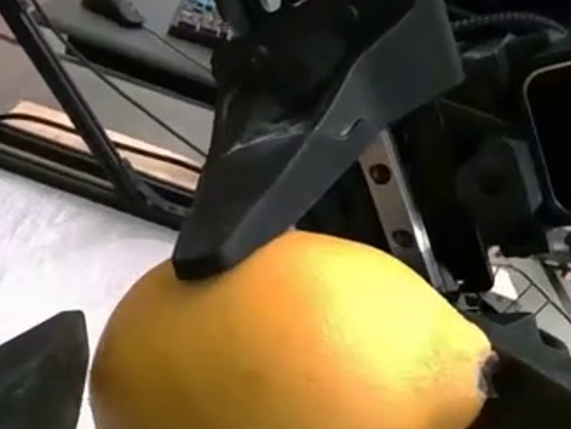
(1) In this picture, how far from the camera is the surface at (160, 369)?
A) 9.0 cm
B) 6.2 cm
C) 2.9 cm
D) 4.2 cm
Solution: A
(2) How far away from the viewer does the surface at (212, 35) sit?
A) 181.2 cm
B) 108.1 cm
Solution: B
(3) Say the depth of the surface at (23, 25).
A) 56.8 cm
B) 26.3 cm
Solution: A
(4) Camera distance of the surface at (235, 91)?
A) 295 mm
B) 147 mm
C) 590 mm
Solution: B
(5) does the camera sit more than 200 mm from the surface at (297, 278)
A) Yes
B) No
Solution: B
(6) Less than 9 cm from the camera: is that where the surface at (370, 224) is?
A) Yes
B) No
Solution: B
